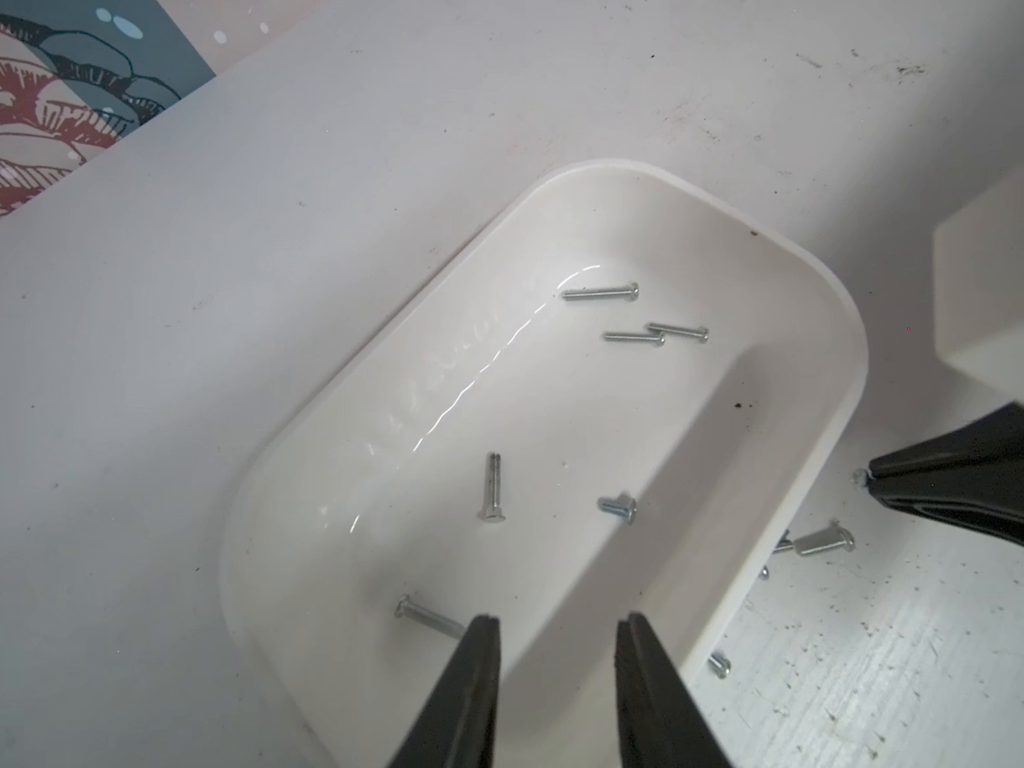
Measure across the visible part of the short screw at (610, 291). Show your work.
True span ≈ 4.5 cm
Endpoints: (562, 291), (638, 291)
Span in the image = 638 - 562 = 76 px
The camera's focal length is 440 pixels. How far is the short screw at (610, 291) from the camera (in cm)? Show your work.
Distance = focal length × true span / span in the image = 440 × 4.5 / 76 = 26.1 cm
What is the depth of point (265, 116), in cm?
35.1
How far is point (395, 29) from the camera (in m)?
0.381
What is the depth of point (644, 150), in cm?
30.7
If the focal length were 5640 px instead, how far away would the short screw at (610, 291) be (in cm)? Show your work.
Distance = focal length × true span / span in the image = 5640 × 4.5 / 76 = 333.9 cm
